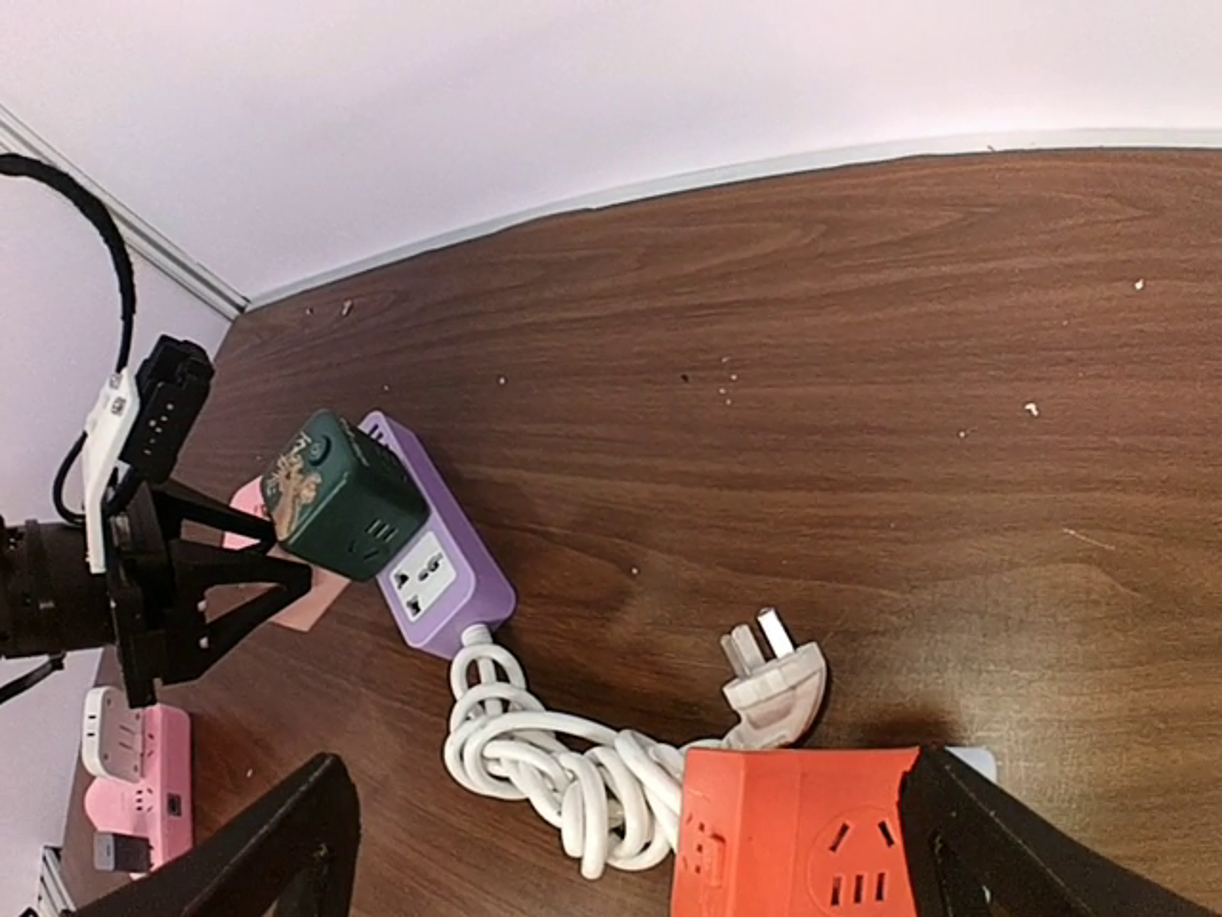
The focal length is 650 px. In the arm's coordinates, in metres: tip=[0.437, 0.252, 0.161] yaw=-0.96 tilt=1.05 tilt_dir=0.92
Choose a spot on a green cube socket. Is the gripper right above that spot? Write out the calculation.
Green cube socket: pixel (346, 505)
Where the gripper would land: (744, 801)
Error right in the picture ≈ -0.171 m
Error up in the picture ≈ 0.122 m
Picture right, in the arm's axes = (cos(yaw), sin(yaw)) = (cos(-0.96), sin(-0.96)) = (0.574, -0.819)
Picture up, in the arm's axes = (-sin(yaw), cos(yaw)) = (0.819, 0.574)
Move = error right × picture right + error up × picture up = -0.171 × (0.574, -0.819) + 0.122 × (0.819, 0.574) = (0.002, 0.210) m
New position = tip + move = (0.437, 0.252) + (0.002, 0.210) = (0.439, 0.462) m
Distance to move = √(0.002² + 0.210²) = 0.210 m
Lined up (within 0.02 m)? 0.210 ≥ 0.02, so no
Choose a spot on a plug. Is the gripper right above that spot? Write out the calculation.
Plug: pixel (774, 696)
Where the gripper would land: (744, 801)
Error right in the picture ≈ -0.005 m, ignoring height (the point only appears right of the landing spot because of the viewpoint)
Error up in the picture ≈ 0.034 m
Picture right, in the arm's axes = (cos(yaw), sin(yaw)) = (cos(-0.96), sin(-0.96)) = (0.574, -0.819)
Picture up, in the arm's axes = (-sin(yaw), cos(yaw)) = (0.819, 0.574)
Move = error right × picture right + error up × picture up = -0.005 × (0.574, -0.819) + 0.034 × (0.819, 0.574) = (0.025, 0.024) m
New position = tip + move = (0.437, 0.252) + (0.025, 0.024) = (0.462, 0.276) m
Distance to move = √(0.025² + 0.024²) = 0.035 m
Lined up (within 0.02 m)? 0.035 ≥ 0.02, so no
